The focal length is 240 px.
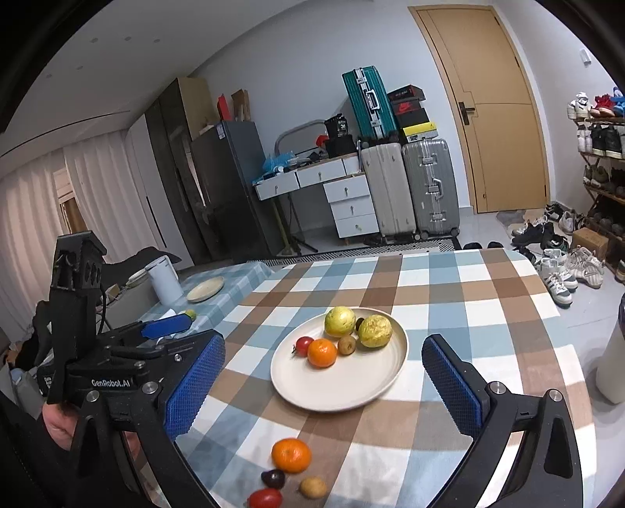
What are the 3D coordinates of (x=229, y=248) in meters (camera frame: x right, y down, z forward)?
(-0.908, -0.210, 2.205)

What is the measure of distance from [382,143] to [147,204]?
2796 mm

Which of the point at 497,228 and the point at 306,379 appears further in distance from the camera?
the point at 497,228

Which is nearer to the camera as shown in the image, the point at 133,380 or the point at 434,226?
the point at 133,380

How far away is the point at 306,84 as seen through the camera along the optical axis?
5.387 feet

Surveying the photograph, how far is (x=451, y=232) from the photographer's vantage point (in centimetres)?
143.8

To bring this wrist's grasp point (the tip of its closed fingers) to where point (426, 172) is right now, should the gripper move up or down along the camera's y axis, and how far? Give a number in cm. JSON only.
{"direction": "up", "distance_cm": 64.9}

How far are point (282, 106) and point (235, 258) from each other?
153.6 centimetres

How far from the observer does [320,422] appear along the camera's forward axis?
8.37 inches

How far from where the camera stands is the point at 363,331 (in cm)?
27.6

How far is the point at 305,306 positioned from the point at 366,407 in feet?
0.803

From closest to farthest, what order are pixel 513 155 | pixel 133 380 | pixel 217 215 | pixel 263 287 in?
pixel 133 380 → pixel 263 287 → pixel 513 155 → pixel 217 215

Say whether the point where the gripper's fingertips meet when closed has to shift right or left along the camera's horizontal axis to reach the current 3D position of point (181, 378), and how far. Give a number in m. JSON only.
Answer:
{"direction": "left", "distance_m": 0.051}

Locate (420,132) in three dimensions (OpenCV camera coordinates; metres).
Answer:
(0.636, -0.904, 1.293)

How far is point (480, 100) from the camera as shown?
1237 mm

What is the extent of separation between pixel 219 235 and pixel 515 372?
7.913ft

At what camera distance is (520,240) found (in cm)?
103.8

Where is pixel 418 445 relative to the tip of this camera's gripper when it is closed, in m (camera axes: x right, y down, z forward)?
(0.084, 0.119, 0.029)

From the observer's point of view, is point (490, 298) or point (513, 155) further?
point (513, 155)

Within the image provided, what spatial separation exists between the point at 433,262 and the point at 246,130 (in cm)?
202.5

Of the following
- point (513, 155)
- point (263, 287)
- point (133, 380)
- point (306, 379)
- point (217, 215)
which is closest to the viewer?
point (133, 380)

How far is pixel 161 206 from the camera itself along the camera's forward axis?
2.350 metres

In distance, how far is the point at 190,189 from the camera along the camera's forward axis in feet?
6.866

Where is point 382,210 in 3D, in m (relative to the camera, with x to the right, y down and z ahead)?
(0.400, -0.406, 1.560)

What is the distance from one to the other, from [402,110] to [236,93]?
63.16 inches

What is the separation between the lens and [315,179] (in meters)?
1.626

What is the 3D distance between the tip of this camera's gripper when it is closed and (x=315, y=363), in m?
0.167
